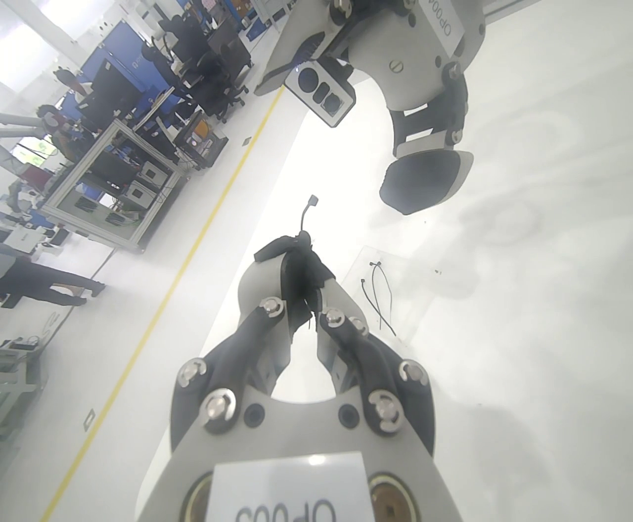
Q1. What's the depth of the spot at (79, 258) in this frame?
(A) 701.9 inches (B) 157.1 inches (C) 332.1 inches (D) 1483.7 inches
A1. (B)

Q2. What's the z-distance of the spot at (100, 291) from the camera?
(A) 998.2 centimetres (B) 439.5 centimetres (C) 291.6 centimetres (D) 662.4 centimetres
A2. (C)

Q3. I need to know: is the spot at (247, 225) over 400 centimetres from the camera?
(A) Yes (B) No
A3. (B)

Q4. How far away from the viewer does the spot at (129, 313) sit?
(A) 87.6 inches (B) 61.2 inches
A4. (A)

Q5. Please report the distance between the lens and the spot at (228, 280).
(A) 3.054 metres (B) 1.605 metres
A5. (B)

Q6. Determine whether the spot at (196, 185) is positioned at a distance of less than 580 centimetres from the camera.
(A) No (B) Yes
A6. (B)

